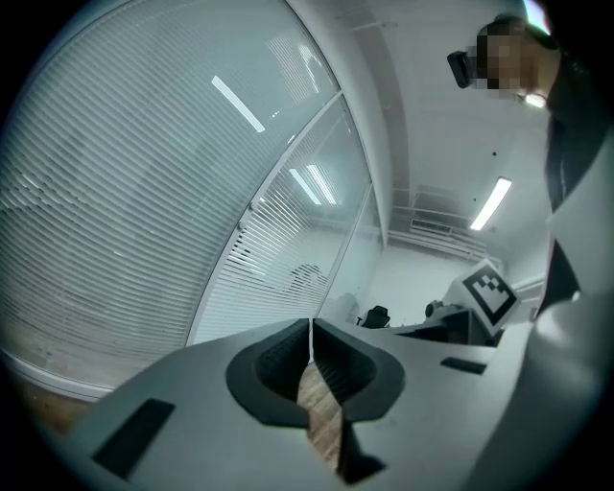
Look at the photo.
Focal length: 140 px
The camera sees the spot at x=276, y=334 at a depth of 8 cm.
Between the spot at x=336, y=185 and the spot at x=416, y=246, the greater distance from the camera belongs to the spot at x=416, y=246.
Judging by eye, the spot at x=385, y=172 is 264 cm from the camera.
The spot at x=385, y=232 sits 370 cm from the camera.
Between the spot at x=413, y=197 and the spot at x=427, y=148, the lens is nearest to the spot at x=427, y=148.
Measured in 3D, the distance from the spot at x=416, y=246 to the spot at x=276, y=334 is 507 cm.
